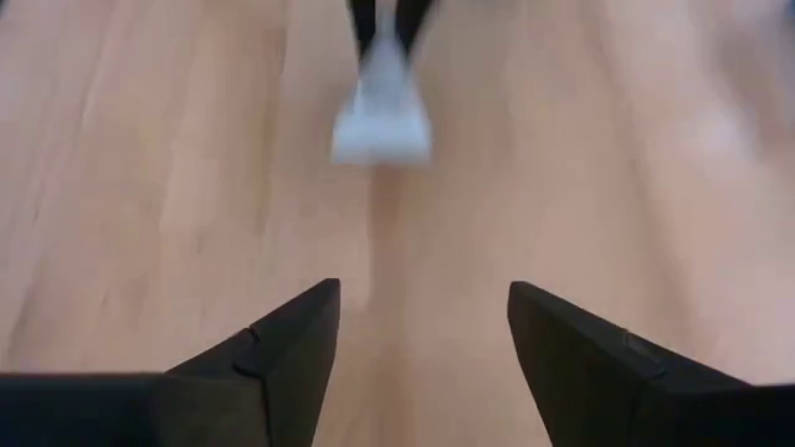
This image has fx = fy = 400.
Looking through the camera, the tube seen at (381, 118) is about 15.5 centimetres away.
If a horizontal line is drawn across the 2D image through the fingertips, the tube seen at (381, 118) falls above it.
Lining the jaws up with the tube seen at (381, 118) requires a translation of 1.5 centimetres to the left and 4.0 centimetres up.
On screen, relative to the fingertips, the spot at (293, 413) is lower.
